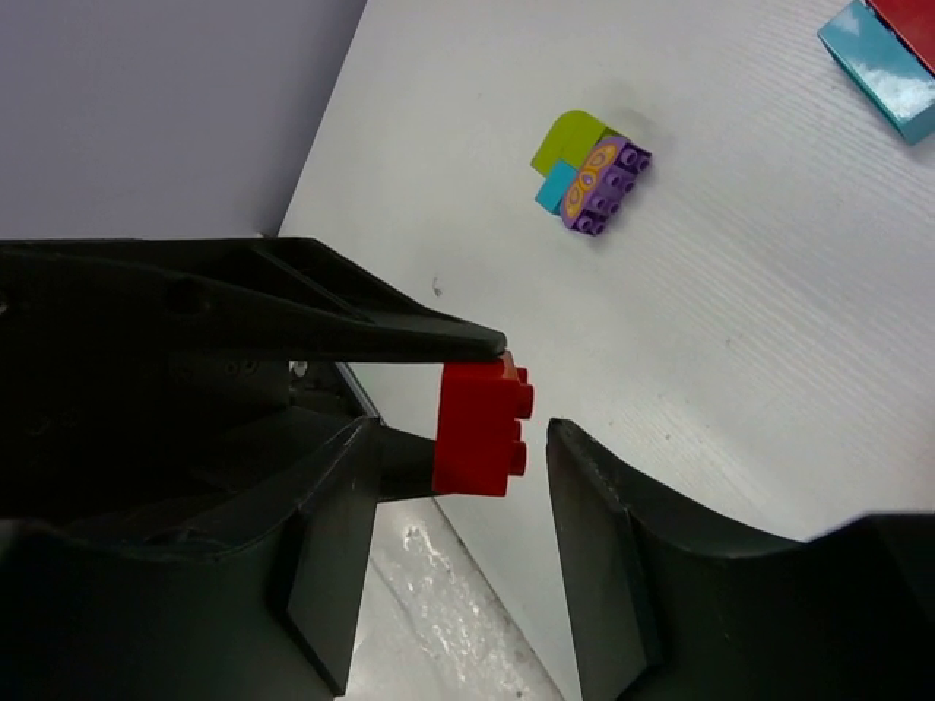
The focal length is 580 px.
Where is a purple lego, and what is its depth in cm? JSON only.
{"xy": [611, 168], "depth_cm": 34.8}
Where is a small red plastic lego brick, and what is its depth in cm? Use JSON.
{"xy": [485, 402], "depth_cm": 14.3}
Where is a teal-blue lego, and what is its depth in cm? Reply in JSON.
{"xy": [560, 178], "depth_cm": 37.1}
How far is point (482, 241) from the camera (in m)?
0.461
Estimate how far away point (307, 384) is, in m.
0.622
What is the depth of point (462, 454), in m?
0.145
